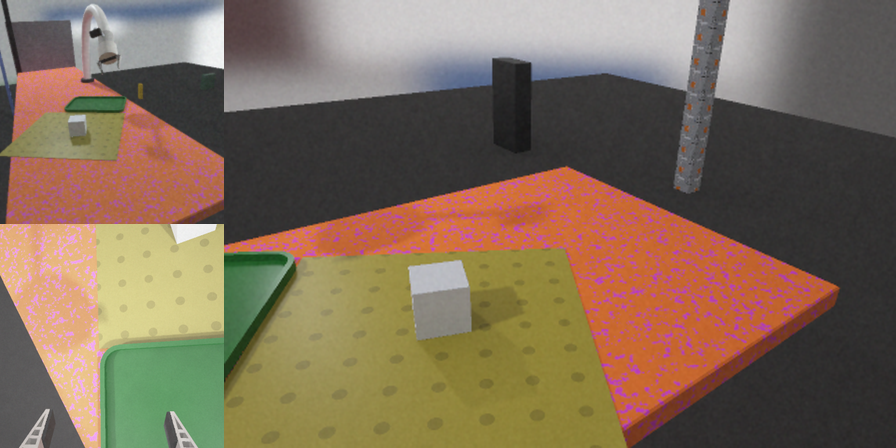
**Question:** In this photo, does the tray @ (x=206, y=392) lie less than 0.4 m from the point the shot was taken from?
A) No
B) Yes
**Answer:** B)

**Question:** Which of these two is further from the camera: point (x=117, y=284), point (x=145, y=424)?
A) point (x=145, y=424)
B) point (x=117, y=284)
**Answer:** B)

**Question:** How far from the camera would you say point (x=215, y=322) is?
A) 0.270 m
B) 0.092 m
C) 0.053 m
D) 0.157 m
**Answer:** A)

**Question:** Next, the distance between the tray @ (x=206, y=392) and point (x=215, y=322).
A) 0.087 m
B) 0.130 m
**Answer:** A)

